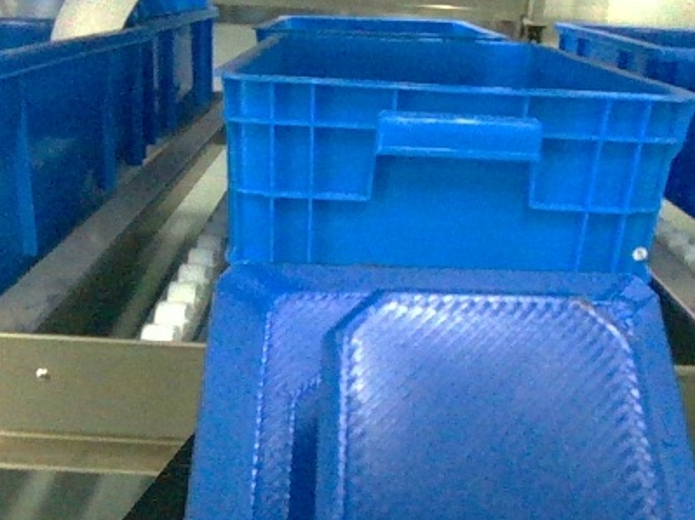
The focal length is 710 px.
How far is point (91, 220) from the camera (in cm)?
61.0
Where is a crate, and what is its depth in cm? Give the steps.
Location: (436, 153)
Opposite edges: (229, 146), (670, 161)
Apparent span = sqrt((670 - 229)^2 + (161 - 146)^2) = 441 px
True span ≈ 29.2 cm
Distance from the camera = focal length * true span / apparent span = 710 * 29.2 / 441 = 47.0 cm
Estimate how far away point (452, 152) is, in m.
0.44
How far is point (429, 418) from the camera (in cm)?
6.2
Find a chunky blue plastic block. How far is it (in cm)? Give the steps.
Location: (452, 414)
Opposite edges: (194, 466), (694, 466)
Apparent span = 694 - 194 = 500 px
True span ≈ 4.5 cm
Distance from the camera = focal length * true span / apparent span = 710 * 4.5 / 500 = 6.4 cm
